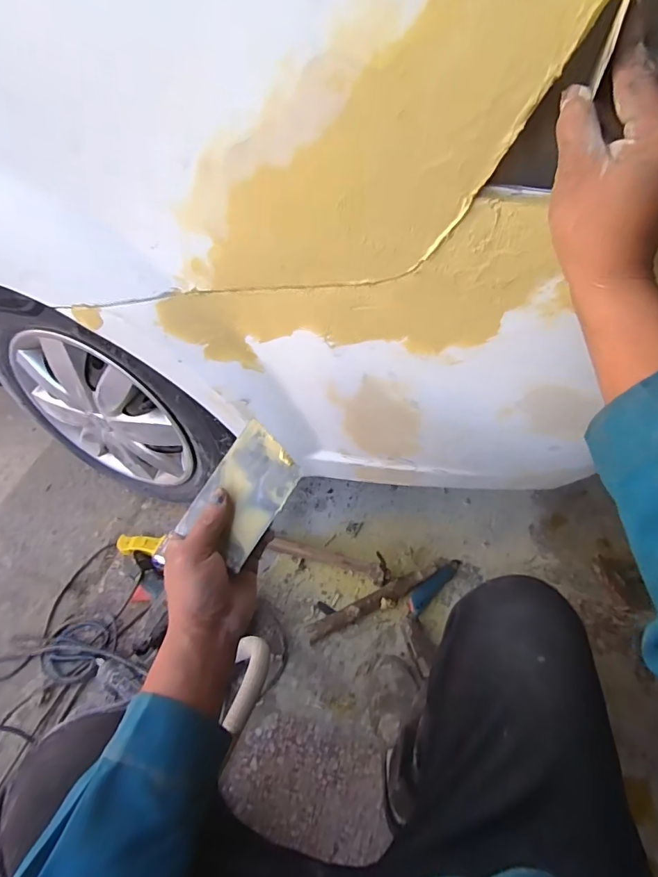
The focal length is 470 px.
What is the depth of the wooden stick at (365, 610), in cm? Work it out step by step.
Endpoints: (308, 637), (424, 576)
Actual span: about 27.0 cm
Span in the image = sqrt((424 - 308)^2 + (637 - 576)^2) = 131 px
Depth = focal length * actual span / span in the image = 470 * 27.0 / 131 = 96.9 cm
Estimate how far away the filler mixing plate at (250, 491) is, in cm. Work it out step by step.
Endpoints: (260, 423), (183, 537)
Actual span: about 13.3 cm
Span in the image = sqrt((260 - 183)^2 + (537 - 423)^2) = 138 px
Depth = focal length * actual span / span in the image = 470 * 13.3 / 138 = 45.3 cm
